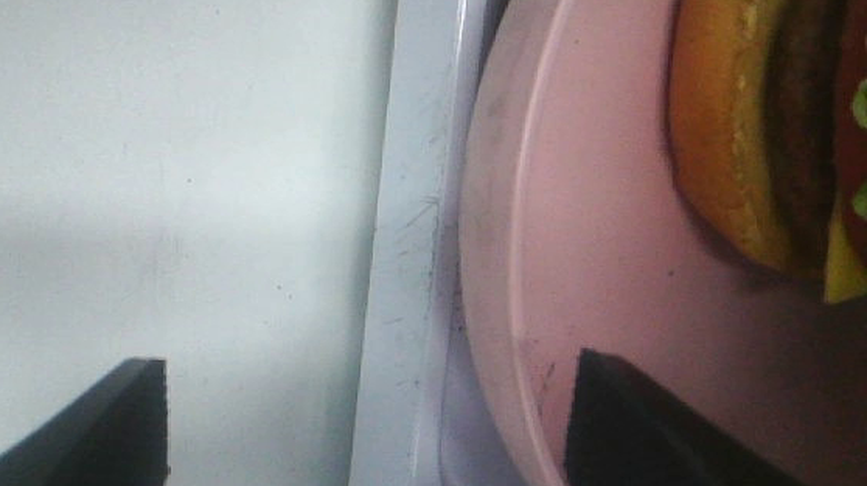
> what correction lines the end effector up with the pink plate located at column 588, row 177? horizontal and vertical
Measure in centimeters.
Right by 6.0 centimeters / up by 0.6 centimeters
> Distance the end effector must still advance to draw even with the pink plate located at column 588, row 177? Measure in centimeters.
9.4 centimeters
